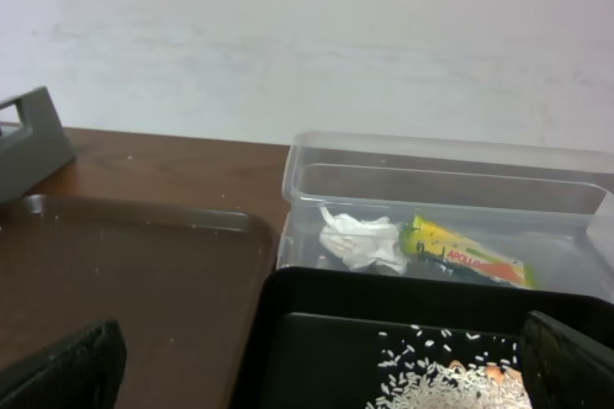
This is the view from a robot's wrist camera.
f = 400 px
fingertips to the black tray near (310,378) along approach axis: 126 millimetres.
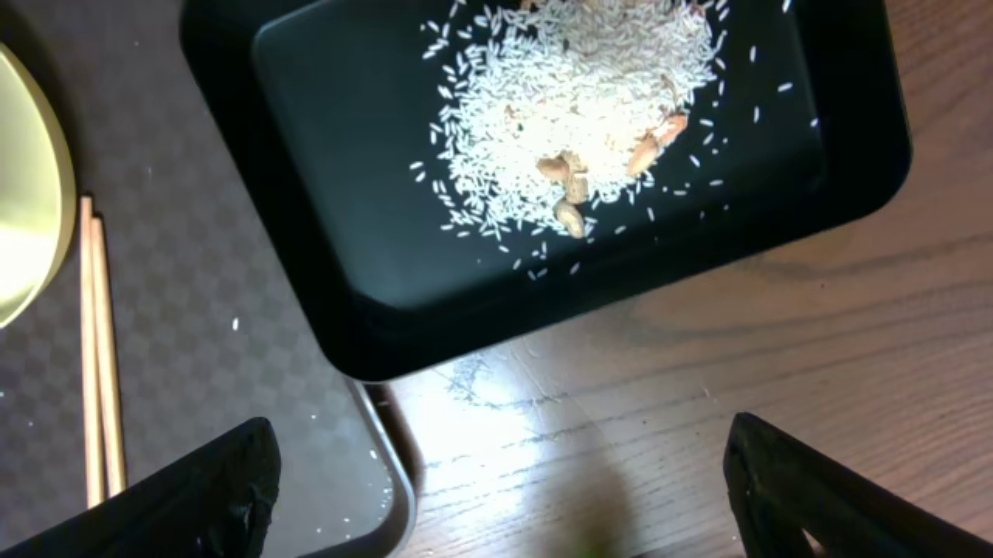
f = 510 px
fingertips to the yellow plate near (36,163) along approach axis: 174 millimetres.
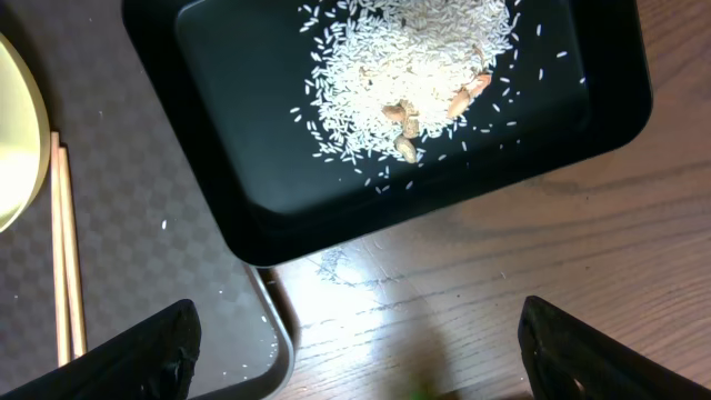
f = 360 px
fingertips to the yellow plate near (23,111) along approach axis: 172 millimetres.
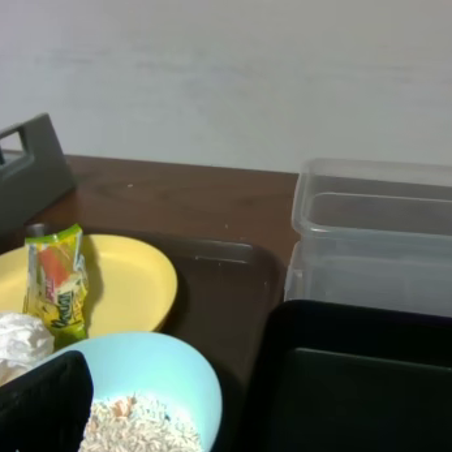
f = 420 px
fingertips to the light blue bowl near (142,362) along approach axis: 141 millimetres.
